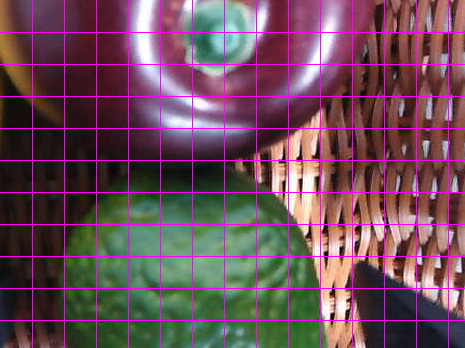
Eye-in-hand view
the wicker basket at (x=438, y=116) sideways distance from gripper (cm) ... 7 right
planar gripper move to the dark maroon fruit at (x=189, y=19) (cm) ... 0 left, 6 up
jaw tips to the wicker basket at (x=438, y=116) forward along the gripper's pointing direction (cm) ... 2
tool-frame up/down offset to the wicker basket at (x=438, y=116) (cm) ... 4 up
